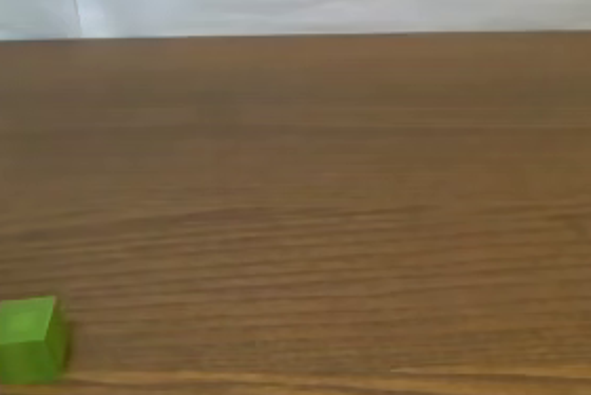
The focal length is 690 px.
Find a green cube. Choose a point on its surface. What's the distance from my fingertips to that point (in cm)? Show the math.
Where the fingertips would meet: at (321, 376), depth ≈ 9.9 cm
Green cube: at (26, 341), depth ≈ 29.4 cm
Ahead = object depth - fingertip depth = 29.4 - 9.9 = 19.5 cm
Right of the fingertips ≈ -12.6 cm
Down from the fingertips ≈ 4.5 cm
Distance = sqrt(ahead^2 + right^2 + down^2) = sqrt(19.5^2 + (-12.6)^2 + 4.5^2) = 23.6 cm
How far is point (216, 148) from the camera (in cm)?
47.7
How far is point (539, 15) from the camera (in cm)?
62.5
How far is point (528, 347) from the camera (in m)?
0.320
